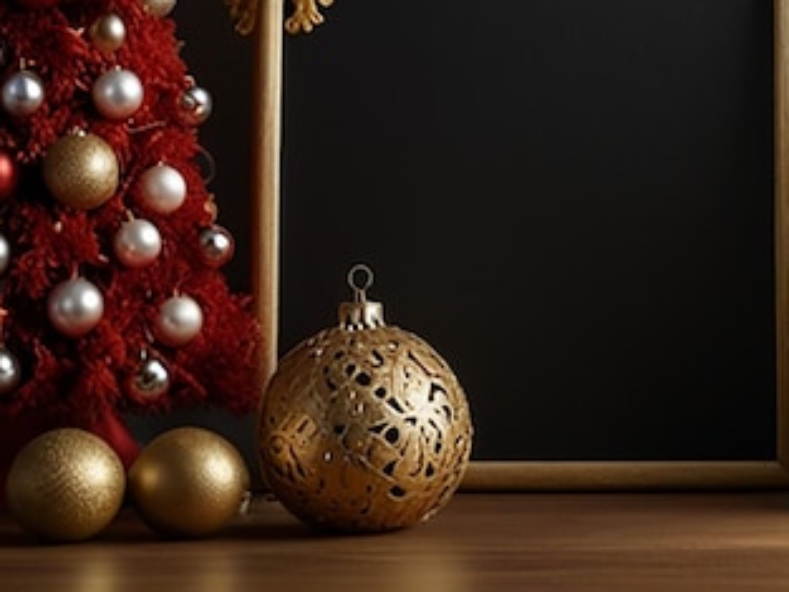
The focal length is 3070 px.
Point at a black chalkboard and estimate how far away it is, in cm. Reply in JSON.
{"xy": [568, 74], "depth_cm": 165.0}
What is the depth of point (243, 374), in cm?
158.6
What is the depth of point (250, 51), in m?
1.693
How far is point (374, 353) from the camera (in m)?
1.483
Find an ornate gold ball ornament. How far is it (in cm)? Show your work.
Location: (364, 424)
Edges: (361, 265), (366, 532)
Size in the image = √((366 − 361)² + (532 − 265)²) = 267 px
Physical size ≈ 12.8 cm
Distance = focal length × physical size / size in the image = 3070 × 12.8 / 267 = 147.2 cm
